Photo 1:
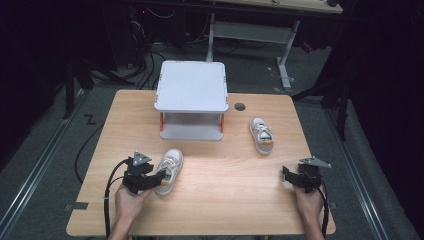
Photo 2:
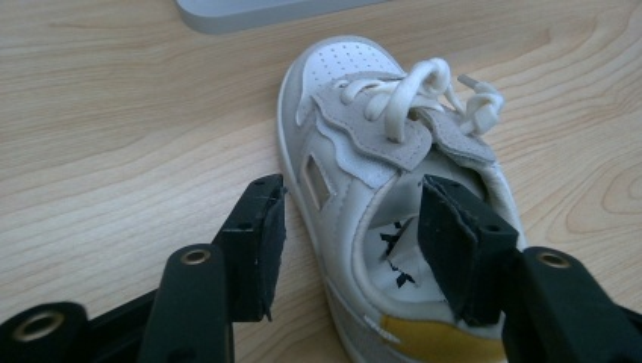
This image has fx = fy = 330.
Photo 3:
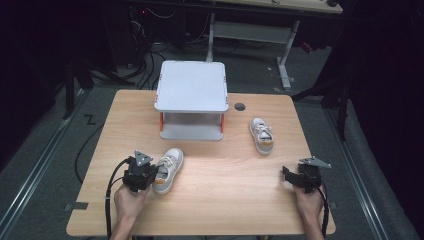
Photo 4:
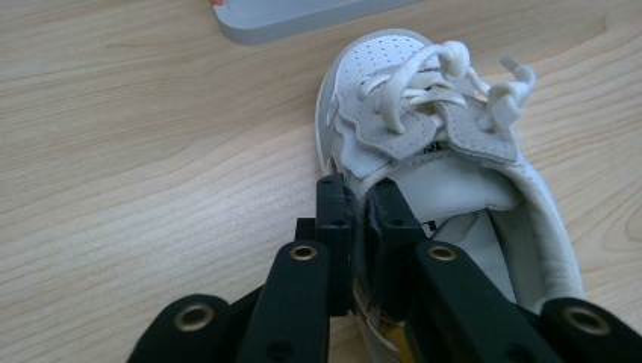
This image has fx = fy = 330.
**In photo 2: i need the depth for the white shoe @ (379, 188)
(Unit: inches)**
4 inches

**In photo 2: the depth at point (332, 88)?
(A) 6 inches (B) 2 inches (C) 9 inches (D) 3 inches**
A

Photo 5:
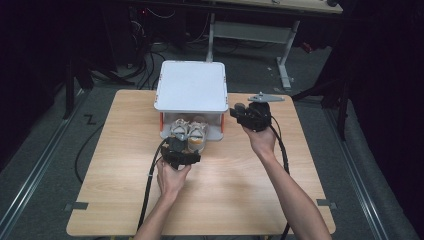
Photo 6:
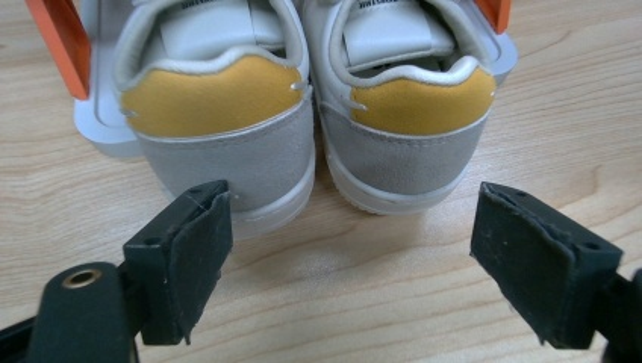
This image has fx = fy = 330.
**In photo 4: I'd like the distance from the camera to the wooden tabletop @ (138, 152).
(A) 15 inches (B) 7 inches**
B

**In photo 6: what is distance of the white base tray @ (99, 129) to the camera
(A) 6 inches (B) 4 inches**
A

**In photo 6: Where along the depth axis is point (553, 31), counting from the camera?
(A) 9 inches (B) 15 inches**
A

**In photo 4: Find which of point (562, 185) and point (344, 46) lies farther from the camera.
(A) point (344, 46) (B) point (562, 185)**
A

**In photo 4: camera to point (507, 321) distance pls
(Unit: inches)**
2 inches

